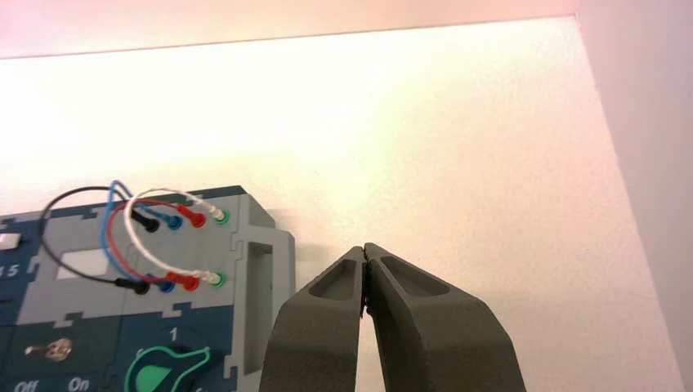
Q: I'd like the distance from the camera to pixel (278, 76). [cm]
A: 49.1 cm
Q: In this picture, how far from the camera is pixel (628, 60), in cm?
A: 35.2 cm
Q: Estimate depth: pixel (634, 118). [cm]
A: 34.4 cm
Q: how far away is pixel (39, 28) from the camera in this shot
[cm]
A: 51.8 cm
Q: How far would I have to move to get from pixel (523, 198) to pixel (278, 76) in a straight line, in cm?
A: 35.4 cm
